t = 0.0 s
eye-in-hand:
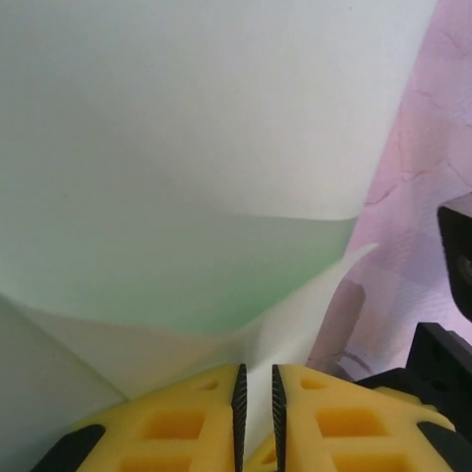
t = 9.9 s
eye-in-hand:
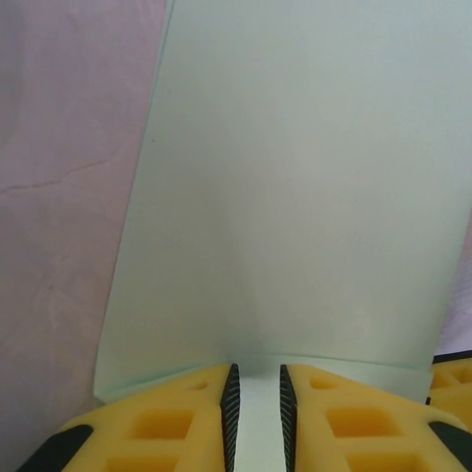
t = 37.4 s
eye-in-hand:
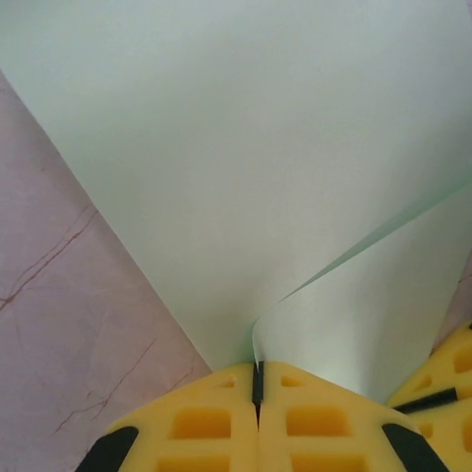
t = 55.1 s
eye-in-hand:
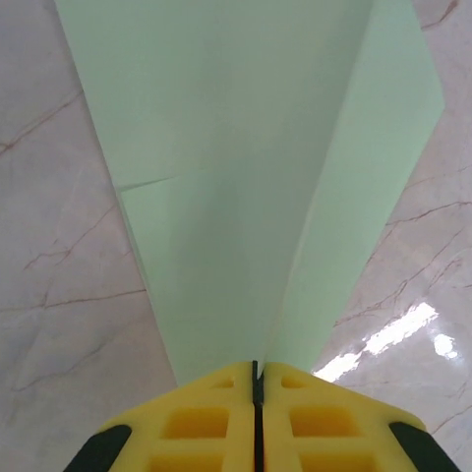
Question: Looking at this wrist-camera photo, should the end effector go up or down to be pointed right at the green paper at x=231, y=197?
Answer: up

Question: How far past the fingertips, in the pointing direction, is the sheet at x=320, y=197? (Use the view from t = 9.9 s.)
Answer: approx. 1.6 centimetres

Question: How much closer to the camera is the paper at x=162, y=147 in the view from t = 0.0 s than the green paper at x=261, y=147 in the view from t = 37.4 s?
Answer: 2.3 centimetres

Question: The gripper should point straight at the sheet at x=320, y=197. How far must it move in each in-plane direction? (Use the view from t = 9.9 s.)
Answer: 1.4 centimetres to the right / 4.2 centimetres up

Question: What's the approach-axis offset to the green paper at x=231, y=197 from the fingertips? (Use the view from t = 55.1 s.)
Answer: approx. 2.7 centimetres

